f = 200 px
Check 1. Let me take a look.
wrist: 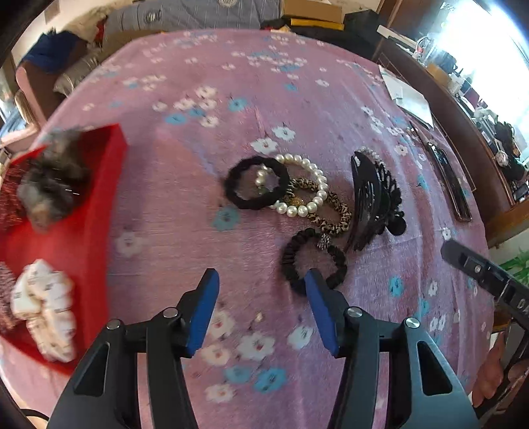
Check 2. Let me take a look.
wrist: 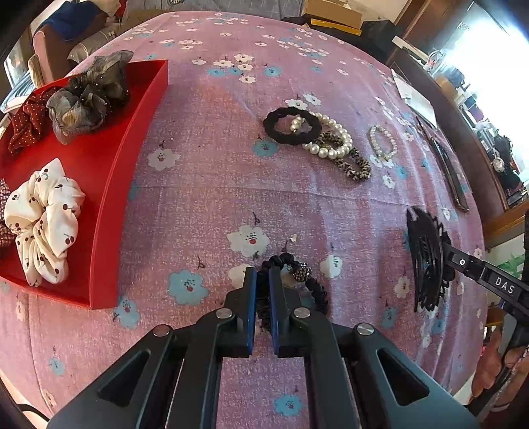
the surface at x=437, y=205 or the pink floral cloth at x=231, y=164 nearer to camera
the pink floral cloth at x=231, y=164
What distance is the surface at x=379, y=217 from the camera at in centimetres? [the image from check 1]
15.4cm
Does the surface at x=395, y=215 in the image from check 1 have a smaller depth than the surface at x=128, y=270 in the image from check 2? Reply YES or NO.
NO
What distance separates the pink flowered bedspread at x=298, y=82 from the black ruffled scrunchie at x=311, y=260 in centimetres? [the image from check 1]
28.1cm
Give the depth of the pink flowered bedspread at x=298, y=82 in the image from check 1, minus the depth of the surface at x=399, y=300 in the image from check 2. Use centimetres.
12.2cm
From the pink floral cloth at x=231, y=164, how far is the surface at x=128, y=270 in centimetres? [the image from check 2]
11.2cm
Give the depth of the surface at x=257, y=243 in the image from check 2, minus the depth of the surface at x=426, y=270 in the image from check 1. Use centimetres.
-3.7cm
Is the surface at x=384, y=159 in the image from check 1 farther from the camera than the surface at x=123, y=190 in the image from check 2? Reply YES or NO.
YES
